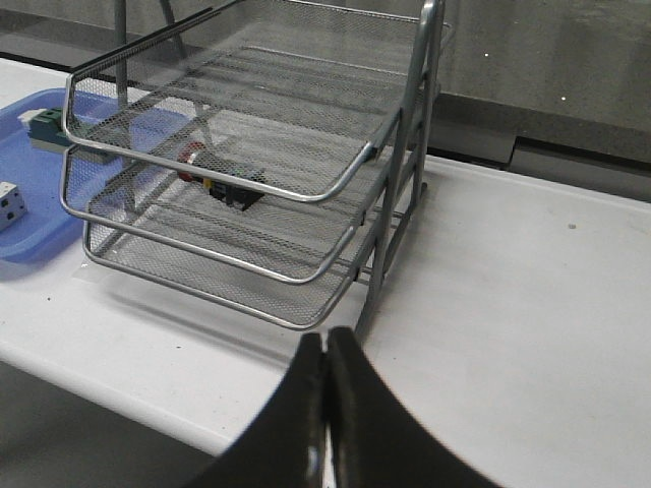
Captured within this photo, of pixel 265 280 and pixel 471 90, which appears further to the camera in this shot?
pixel 471 90

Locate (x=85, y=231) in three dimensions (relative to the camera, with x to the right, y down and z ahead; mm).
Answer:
(-220, -1, 470)

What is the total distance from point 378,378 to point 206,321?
39.5 cm

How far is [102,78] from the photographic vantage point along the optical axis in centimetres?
44.1

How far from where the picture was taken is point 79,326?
451 millimetres

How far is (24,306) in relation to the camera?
467mm

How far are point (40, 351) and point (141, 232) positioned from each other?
14.2 centimetres

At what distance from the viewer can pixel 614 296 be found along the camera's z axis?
0.50 m

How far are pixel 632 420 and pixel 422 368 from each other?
0.540 feet

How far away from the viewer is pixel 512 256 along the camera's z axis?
0.54 meters

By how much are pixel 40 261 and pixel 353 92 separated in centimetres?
35.8

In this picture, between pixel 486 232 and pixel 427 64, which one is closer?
pixel 427 64

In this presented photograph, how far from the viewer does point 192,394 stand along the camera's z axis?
0.40 meters

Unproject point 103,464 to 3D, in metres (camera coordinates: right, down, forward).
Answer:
(-0.457, 0.484, 1.055)

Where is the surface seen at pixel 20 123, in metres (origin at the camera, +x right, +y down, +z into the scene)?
(-0.421, -0.152, 0.706)

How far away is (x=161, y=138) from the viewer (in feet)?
1.36

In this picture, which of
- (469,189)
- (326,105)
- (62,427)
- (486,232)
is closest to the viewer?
(326,105)

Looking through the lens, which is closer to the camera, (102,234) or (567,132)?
(102,234)

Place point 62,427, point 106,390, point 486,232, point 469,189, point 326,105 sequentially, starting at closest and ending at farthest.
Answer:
point 106,390
point 326,105
point 486,232
point 469,189
point 62,427

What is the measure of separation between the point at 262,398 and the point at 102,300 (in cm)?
19.0

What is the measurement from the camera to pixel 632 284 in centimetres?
51.4

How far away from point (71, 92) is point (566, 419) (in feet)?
1.56

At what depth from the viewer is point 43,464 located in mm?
1051
